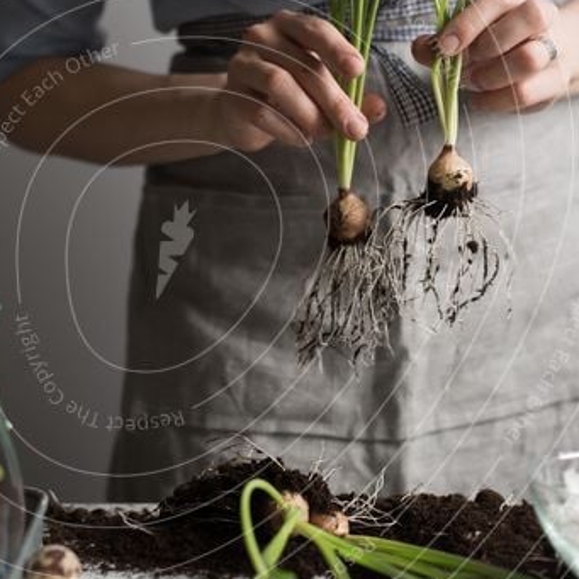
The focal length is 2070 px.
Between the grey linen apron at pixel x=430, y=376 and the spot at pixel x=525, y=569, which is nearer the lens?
The spot at pixel x=525, y=569
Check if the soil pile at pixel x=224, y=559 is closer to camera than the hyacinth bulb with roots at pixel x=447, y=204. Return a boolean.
True
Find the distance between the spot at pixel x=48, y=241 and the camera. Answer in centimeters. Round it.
195 centimeters
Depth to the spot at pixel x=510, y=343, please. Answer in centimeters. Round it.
168 centimeters
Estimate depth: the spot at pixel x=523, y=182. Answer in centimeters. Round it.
163 centimeters
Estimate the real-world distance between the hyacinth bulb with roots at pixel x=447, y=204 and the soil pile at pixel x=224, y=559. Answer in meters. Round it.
0.34 meters
